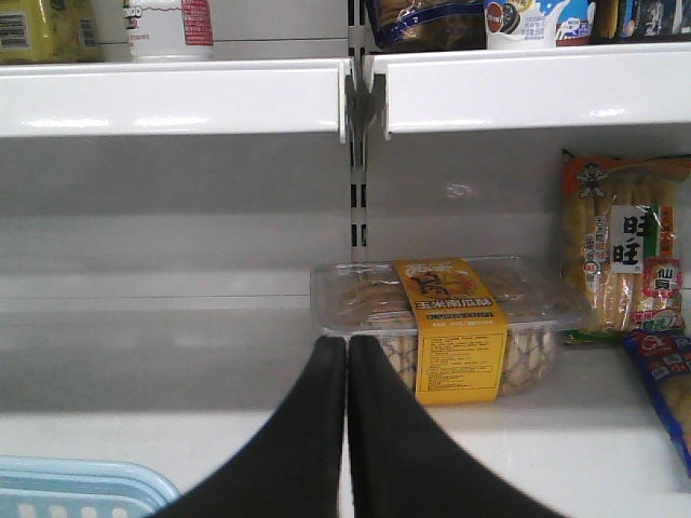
What distance is there between the spot @ (x=38, y=26) and the rice-cracker bag @ (x=626, y=260)? No need to be exact.

roughly 59 cm

Between the basket @ (x=76, y=484) and the spot at pixel (x=192, y=342), how far is it? No need to be exact.

roughly 32 cm

For the rice-cracker bag @ (x=626, y=260) and the white bottle @ (x=167, y=26), how much farther from the camera is the first? No need to be exact.

roughly 23 cm

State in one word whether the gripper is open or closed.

Closed

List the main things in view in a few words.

Shelves, snack packages, clear plastic box, light blue basket, dark gripper

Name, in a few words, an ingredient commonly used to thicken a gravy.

Flour or cornstarch

Between the white bottle @ (x=167, y=26) and the blue packet @ (x=664, y=382), what's the distance? No need to be exact.

roughly 47 cm

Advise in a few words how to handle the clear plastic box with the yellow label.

Grip gently and keep it level.

